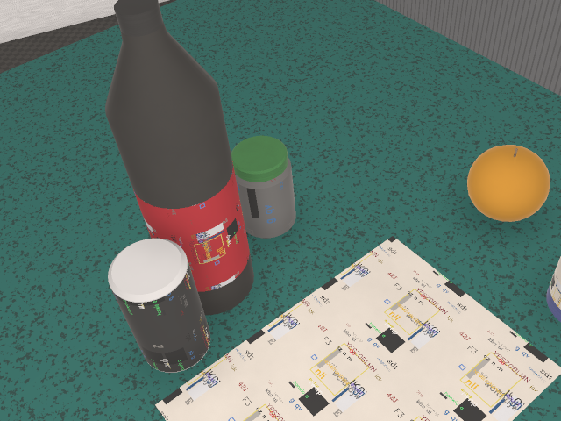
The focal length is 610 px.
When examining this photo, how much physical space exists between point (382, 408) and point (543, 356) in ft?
0.507

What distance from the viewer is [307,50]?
3.020 feet

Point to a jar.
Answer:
[265, 186]

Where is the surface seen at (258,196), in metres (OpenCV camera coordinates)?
(-0.023, -0.015, 0.618)

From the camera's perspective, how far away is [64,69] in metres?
0.942

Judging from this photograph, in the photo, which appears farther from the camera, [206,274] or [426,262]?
[426,262]

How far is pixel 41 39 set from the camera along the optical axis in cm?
257.3

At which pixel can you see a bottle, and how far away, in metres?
(179, 154), 0.458 metres

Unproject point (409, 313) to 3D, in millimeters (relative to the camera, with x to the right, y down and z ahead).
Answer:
(125, 99, 592)

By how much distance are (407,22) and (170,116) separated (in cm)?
62.3

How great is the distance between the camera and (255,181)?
0.607 m

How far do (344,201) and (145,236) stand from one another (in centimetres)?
23.0

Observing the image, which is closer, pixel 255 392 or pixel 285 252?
pixel 255 392

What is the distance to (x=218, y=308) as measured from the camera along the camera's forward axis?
0.604 meters

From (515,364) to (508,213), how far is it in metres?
0.156

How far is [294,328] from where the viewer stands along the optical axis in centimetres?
59.1

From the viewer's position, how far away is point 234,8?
3.367ft

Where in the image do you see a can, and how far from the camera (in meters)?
(160, 303), 0.490 meters

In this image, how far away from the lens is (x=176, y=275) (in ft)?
1.617

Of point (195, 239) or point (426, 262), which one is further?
point (426, 262)
